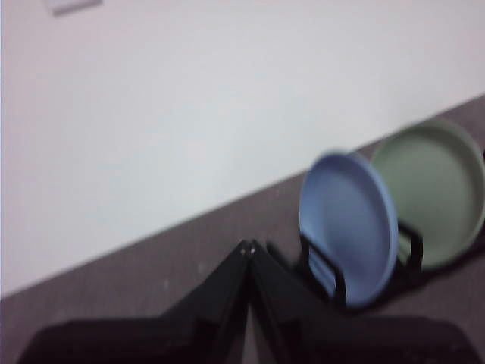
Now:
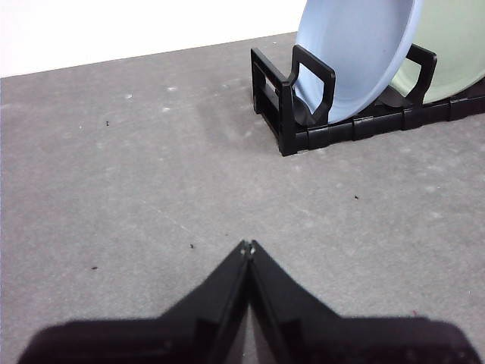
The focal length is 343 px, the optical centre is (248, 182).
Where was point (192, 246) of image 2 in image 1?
out of view
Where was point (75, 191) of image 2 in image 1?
out of view
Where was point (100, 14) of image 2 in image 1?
[131, 206]
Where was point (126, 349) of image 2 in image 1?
on the gripper
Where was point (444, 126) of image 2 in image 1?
[447, 283]
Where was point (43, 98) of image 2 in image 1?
[96, 298]
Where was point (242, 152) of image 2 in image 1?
hidden
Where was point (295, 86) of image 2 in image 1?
[309, 260]
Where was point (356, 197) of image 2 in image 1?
out of view
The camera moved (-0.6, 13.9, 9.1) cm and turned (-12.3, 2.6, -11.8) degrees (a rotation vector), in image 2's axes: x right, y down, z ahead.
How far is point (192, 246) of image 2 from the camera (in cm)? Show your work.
In image 1: out of view, so can't triangulate
Depth ≈ 26.6 cm
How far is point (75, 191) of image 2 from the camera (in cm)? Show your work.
In image 1: out of view, so can't triangulate
Depth ≈ 33.1 cm
